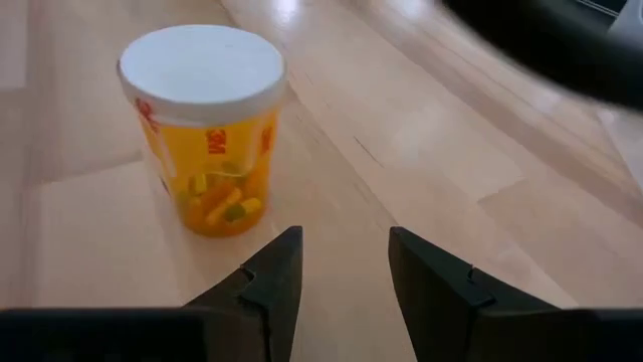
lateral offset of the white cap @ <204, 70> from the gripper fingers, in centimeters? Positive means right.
-4
